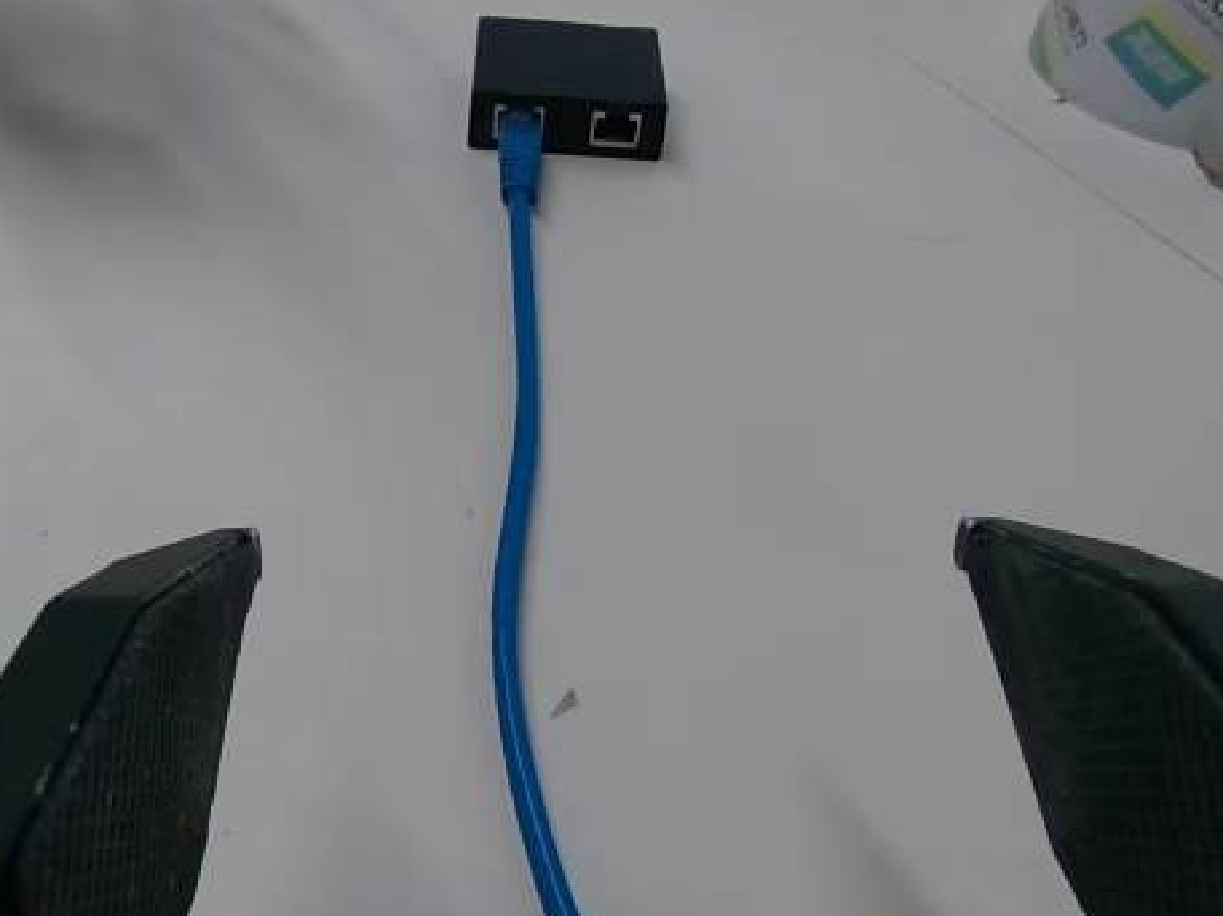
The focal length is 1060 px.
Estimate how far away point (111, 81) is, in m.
0.314
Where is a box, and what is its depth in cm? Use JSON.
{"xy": [568, 87], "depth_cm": 29.5}
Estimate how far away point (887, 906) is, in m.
0.165
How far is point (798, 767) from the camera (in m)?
0.181
